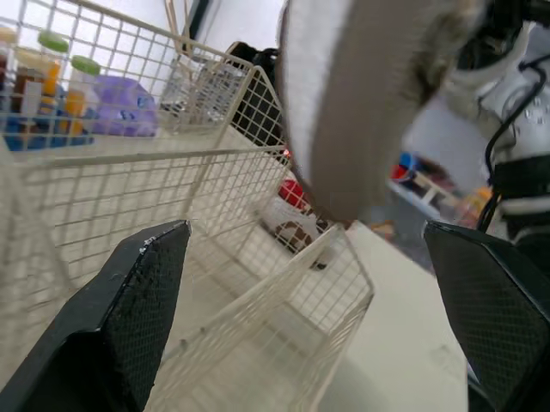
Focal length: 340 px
<question>the depth at the spot at (76, 300)? No need to be exact. Tell me briefly.</question>
<answer>About 6 cm.</answer>
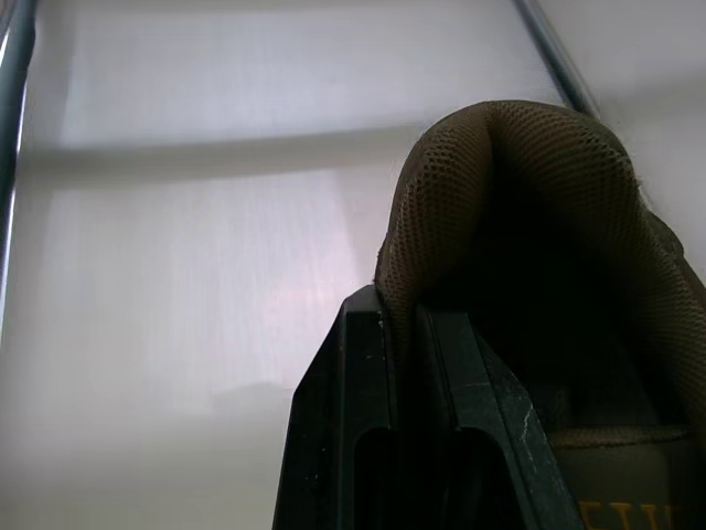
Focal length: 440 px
<question>the depth at the spot at (453, 150)? No need to be exact. Tell me briefly.</question>
<answer>About 8 cm.</answer>
